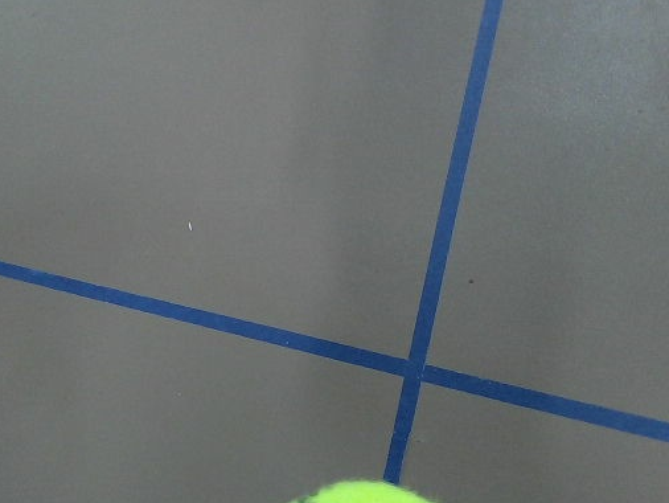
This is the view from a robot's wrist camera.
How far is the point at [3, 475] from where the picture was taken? 412 millimetres
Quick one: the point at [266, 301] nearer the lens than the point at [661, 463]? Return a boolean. False
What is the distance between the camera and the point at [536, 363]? 343 millimetres
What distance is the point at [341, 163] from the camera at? 378 millimetres
